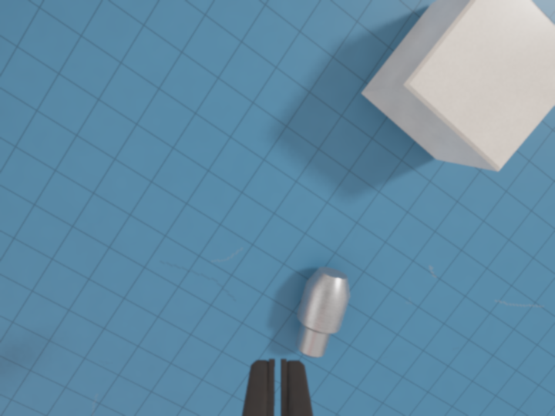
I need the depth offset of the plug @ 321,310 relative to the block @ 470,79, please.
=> approx. 37 mm
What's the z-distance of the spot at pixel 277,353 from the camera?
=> approx. 179 mm
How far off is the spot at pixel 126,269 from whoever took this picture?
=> approx. 164 mm
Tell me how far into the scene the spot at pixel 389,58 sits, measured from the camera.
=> approx. 156 mm
